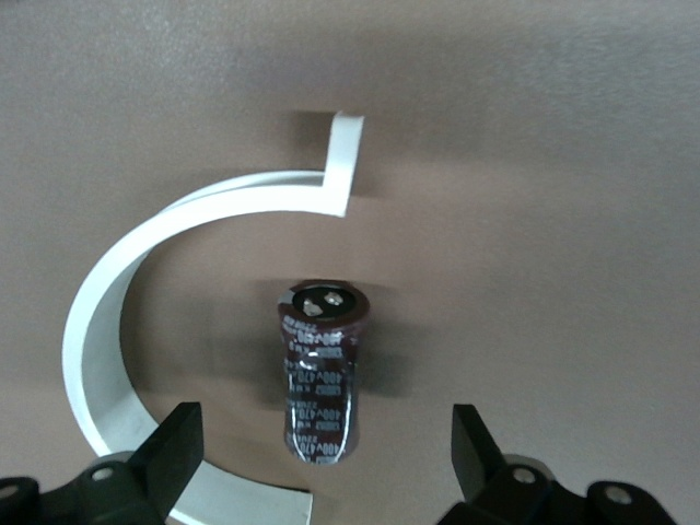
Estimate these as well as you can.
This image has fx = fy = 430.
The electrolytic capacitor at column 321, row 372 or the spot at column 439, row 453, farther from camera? The spot at column 439, row 453
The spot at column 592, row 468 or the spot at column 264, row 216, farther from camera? The spot at column 592, row 468
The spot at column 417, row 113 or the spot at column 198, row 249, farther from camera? The spot at column 198, row 249
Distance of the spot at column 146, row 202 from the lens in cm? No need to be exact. Around 14 cm
